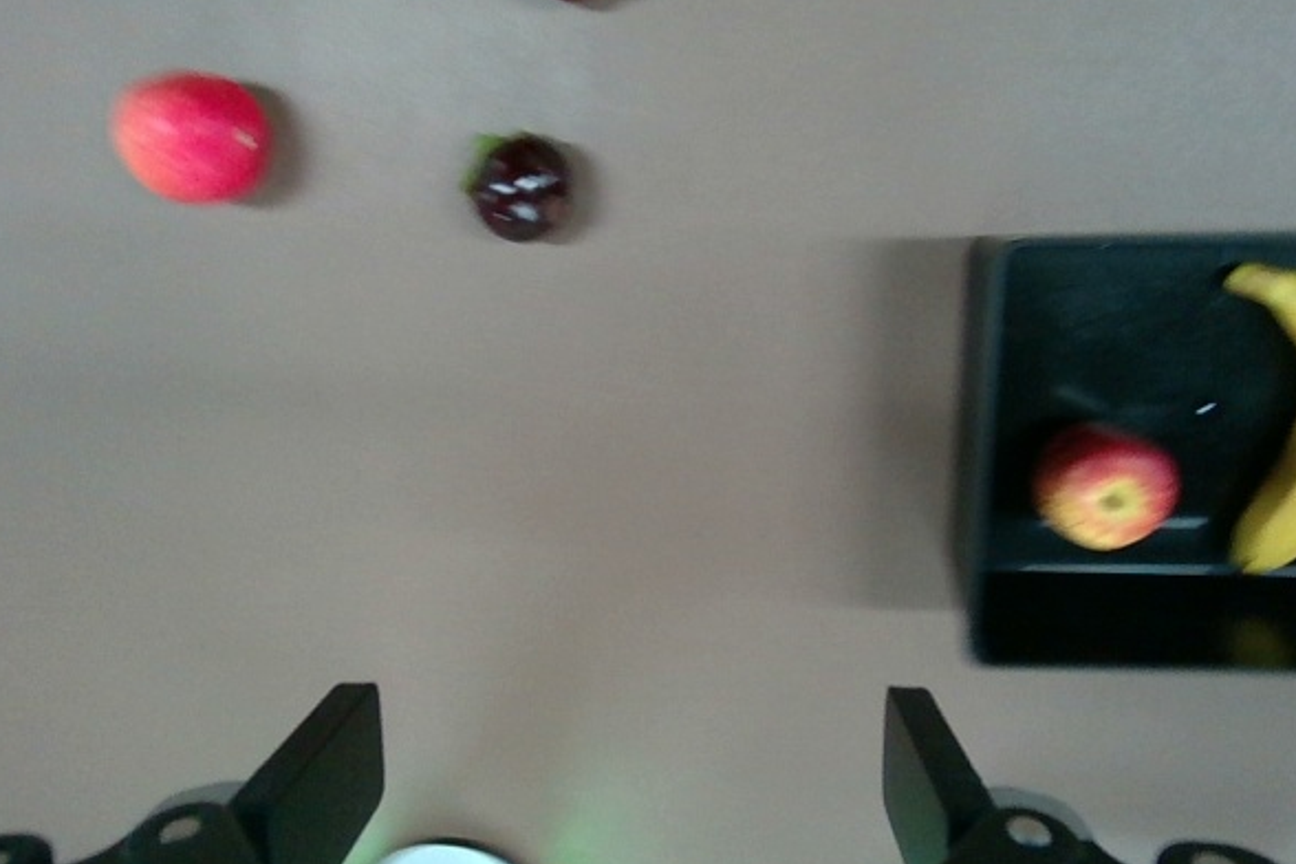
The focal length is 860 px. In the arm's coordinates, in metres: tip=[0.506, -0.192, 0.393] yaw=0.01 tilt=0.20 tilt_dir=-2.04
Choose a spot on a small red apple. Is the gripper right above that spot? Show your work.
Small red apple: pixel (1107, 481)
Spot straight below the gripper: (726, 343)
Error right in the image: about 0.215 m
Error up in the image: about -0.064 m
Image right, in the arm's axes = (cos(yaw), sin(yaw)) = (cos(0.01), sin(0.01)) = (1.000, 0.010)
Image up, in the arm's axes = (-sin(yaw), cos(yaw)) = (-0.010, 1.000)
Move = error right * image right + error up * image up = 0.215 * (1.000, 0.010) + (-0.064) * (-0.010, 1.000) = (0.216, -0.062) m
Target = tip + move = (0.506, -0.192) + (0.216, -0.062) = (0.722, -0.254) m
Distance to move = sqrt(0.216^2 + (-0.062)^2) = 0.225 m
Lined up (within 0.02 m)? 0.225 >= 0.02, so no
